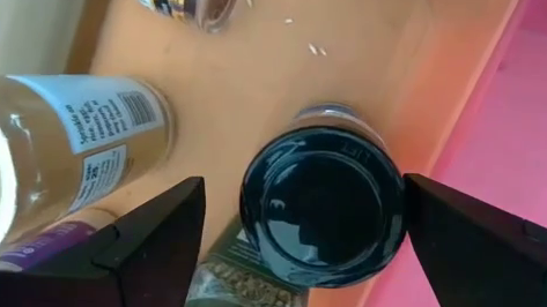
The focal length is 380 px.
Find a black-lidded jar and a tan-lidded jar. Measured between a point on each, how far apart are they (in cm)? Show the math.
Black-lidded jar: at (323, 182), depth ≈ 8.9 cm
Tan-lidded jar: at (16, 145), depth ≈ 10.6 cm
Difference across the image ≈ 8.5 cm
Depth difference = 10.6 - 8.9 = 1.7 cm
Distance = √(difference across the image² + depth difference²) = √(8.5² + 1.7²) = 8.7 cm
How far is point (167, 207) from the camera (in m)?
0.083
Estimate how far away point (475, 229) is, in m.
0.073
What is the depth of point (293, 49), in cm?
19.1
